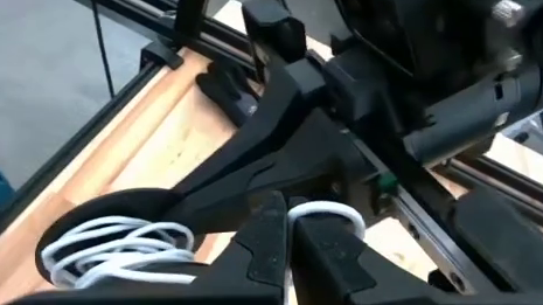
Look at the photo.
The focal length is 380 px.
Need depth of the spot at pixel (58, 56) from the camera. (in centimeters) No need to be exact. It's about 145 centimeters away.
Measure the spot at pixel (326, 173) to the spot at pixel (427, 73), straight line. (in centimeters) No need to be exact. About 5 centimeters apart.
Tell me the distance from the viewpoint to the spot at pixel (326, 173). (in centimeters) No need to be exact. Depth: 13 centimeters.
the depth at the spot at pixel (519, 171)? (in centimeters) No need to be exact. About 66 centimeters from the camera.
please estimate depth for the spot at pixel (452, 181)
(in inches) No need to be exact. 24 inches from the camera.
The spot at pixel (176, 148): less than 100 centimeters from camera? yep
